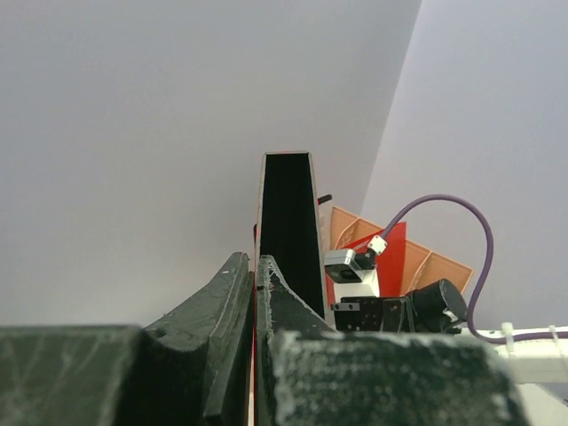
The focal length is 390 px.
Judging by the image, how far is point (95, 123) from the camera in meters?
0.56

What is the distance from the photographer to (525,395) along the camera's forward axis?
0.84m

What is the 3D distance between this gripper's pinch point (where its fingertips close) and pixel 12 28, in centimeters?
50.2

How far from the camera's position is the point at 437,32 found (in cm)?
90.8

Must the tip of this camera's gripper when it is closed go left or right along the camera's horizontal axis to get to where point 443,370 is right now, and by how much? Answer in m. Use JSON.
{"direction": "right", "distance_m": 0.025}

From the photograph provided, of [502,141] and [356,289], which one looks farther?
[502,141]

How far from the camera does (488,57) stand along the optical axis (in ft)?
2.76

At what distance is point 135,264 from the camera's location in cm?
73.7

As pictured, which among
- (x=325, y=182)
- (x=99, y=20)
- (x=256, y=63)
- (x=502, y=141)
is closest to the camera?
(x=99, y=20)

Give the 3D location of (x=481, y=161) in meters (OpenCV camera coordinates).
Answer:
(0.457, -0.120, 0.906)

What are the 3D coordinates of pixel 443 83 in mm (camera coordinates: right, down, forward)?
(378, -307, 927)

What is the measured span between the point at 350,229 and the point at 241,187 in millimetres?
250

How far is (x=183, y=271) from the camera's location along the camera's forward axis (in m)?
0.83

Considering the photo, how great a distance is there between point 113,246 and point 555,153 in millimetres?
885

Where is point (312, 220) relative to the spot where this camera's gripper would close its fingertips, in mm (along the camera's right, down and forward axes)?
(23, -16, 11)

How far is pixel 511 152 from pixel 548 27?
9.59 inches

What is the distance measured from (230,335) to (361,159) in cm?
102.9

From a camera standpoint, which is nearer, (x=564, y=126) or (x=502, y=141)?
(x=564, y=126)

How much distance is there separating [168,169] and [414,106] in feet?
2.14

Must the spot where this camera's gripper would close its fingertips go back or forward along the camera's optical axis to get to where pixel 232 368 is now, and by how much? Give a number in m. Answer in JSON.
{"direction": "back", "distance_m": 0.066}

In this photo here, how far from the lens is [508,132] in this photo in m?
0.85

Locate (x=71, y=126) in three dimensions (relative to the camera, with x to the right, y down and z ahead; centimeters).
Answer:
(-31.0, -12.6, 54.5)

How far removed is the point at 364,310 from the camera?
0.46 m

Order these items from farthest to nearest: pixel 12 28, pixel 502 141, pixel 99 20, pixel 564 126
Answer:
pixel 502 141 → pixel 564 126 → pixel 99 20 → pixel 12 28

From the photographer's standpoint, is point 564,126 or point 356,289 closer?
point 356,289

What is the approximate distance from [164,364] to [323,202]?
811 millimetres

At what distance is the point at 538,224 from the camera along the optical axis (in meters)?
0.85
